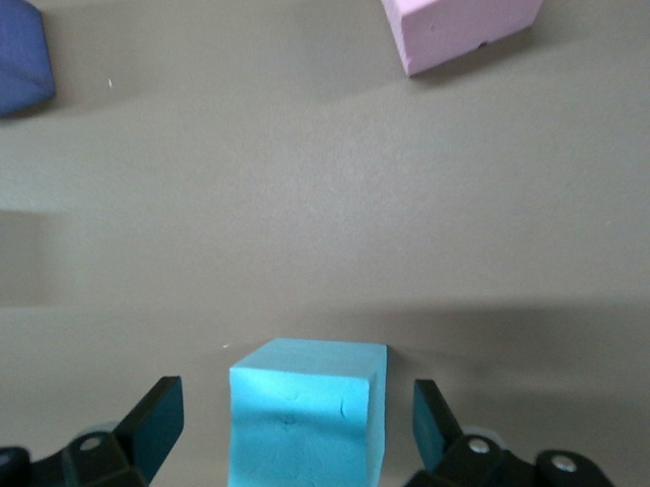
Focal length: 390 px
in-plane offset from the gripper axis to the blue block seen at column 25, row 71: 17.7cm left, then 15.8cm up
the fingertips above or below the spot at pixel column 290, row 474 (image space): above
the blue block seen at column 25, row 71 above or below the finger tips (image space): above
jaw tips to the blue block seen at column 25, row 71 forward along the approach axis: 10.0cm
